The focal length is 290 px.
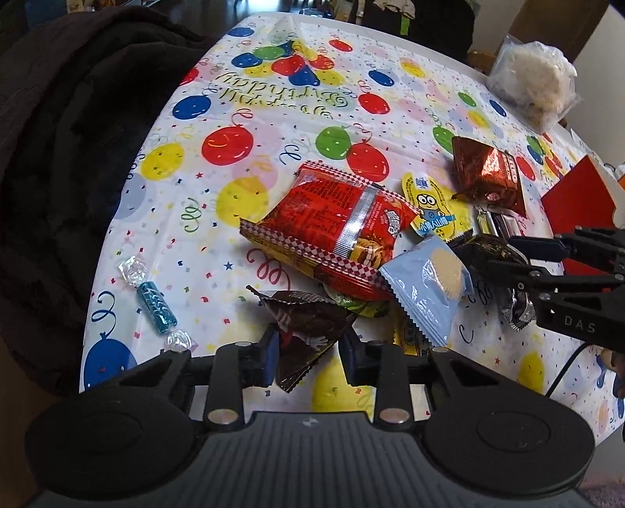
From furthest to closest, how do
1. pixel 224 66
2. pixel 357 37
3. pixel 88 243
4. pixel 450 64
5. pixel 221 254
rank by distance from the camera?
1. pixel 450 64
2. pixel 357 37
3. pixel 224 66
4. pixel 88 243
5. pixel 221 254

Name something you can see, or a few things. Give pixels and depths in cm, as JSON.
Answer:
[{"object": "dark brown snack packet", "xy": [309, 328], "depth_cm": 13.6}, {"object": "red chip bag", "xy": [332, 231], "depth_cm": 17.1}, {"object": "balloon tablecloth", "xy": [274, 117], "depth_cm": 26.0}, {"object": "blue candy", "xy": [154, 301], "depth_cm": 15.8}, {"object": "light blue cake packet", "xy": [426, 281], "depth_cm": 16.8}, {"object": "yellow cartoon packet", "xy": [430, 207], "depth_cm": 23.6}]

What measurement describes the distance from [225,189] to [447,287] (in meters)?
0.174

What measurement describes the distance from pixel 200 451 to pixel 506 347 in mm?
249

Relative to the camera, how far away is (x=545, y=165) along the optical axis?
383mm

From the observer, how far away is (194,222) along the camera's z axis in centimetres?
19.7

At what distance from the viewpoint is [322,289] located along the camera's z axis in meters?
0.193

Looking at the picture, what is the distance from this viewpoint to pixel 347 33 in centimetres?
43.2

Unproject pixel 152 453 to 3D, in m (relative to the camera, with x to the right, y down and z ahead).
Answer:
(-0.031, 0.038, 0.043)

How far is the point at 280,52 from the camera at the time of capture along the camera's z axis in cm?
33.5

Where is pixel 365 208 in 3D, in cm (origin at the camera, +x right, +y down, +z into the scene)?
(3.7, -3.4, 18.8)

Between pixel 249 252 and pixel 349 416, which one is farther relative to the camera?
pixel 249 252

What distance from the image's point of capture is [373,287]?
16.6 centimetres

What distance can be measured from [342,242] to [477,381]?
11.0 cm

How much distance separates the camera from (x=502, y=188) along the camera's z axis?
24.1 centimetres

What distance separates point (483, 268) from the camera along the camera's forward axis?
201 mm

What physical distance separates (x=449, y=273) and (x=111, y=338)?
22.3cm

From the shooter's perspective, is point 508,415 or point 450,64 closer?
point 508,415
